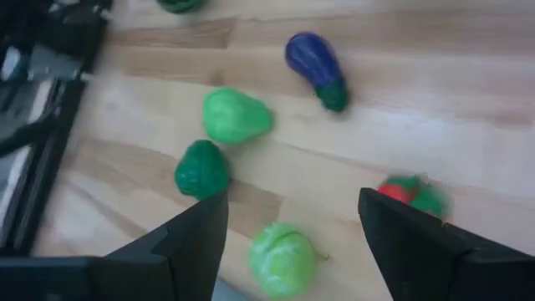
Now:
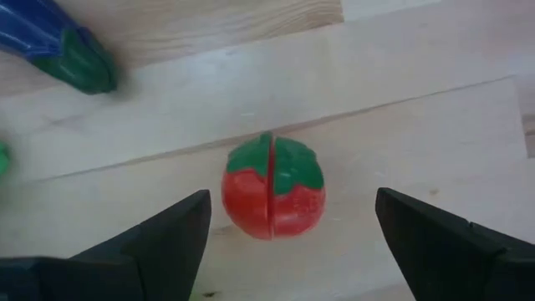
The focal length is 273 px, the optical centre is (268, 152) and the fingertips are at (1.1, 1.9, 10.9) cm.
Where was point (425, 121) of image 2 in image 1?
out of view
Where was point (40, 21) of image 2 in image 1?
[327, 68]
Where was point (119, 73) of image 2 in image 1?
[346, 105]
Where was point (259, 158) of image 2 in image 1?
[408, 185]
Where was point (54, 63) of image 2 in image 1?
[322, 90]
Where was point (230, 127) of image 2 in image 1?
[395, 163]
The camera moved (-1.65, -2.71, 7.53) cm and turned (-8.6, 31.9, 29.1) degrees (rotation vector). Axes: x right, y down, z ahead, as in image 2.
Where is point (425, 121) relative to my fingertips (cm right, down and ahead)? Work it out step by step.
Same point in image 1: out of view, so can't triangulate
Depth by eye ≈ 13.8 cm
Right of the camera ≈ 8.1 cm
Down from the camera ≈ -1.6 cm
From the fingertips = (right, down, depth) - fingertips = (8.1, -1.6, 13.8) - (1.1, 1.9, 10.9) = (7.0, -3.5, 2.9) cm
If I closed now, would that point be between the fingertips? no
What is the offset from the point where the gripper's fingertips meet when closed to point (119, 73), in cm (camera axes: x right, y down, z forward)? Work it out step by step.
Same point in image 1: (346, 105)
Lens distortion: small, but the parallax is too slight for a reliable depth
Depth by eye ≈ 13.4 cm
Right of the camera = (x - centre x) * depth / focal length = (119 - 268) * 13.4 / 273 = -7.3 cm
Down from the camera = (y - centre y) * depth / focal length = (73 - 152) * 13.4 / 273 = -3.9 cm
From the fingertips = (right, down, depth) - fingertips = (-7.3, -3.9, 13.4) - (1.1, 1.9, 10.9) = (-8.4, -5.8, 2.5) cm
If I closed now, would that point be between the fingertips? no
